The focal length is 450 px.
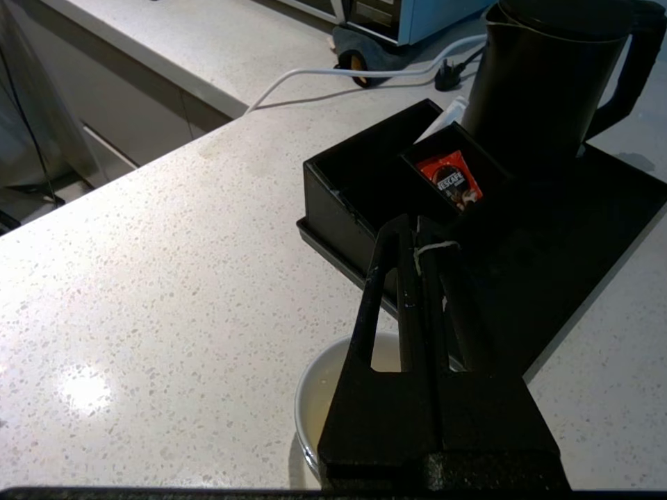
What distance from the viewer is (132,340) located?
373 millimetres

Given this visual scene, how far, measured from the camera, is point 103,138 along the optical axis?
125.5 cm

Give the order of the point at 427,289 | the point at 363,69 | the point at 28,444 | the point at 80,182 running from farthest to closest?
1. the point at 80,182
2. the point at 363,69
3. the point at 28,444
4. the point at 427,289

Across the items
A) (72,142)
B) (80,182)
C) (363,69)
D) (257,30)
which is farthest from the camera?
(80,182)

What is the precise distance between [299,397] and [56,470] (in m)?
0.189

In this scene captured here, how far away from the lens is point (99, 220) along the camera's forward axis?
460 mm

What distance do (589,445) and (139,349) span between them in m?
0.349

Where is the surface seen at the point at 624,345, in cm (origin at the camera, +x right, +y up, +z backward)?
(25.1, -8.2, -36.4)

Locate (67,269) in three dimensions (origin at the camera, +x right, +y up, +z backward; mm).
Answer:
(-233, -18, -420)

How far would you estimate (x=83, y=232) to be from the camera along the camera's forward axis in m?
0.451

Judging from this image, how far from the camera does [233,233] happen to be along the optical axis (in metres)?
0.449

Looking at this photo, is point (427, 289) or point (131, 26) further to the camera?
point (131, 26)

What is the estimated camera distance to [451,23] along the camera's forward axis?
2.391 ft

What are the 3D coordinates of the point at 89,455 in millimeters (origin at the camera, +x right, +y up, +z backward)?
(-163, -139, -316)

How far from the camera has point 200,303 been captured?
1.296ft

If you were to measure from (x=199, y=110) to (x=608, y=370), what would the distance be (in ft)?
2.188

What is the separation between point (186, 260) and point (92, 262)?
0.083 metres

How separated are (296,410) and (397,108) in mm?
463

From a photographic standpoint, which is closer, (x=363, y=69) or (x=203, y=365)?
(x=203, y=365)

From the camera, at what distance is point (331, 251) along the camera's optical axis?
41.3 centimetres

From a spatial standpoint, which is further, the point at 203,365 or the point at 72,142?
the point at 72,142

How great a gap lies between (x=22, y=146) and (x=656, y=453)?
1869 millimetres

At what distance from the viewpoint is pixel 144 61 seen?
2.438ft
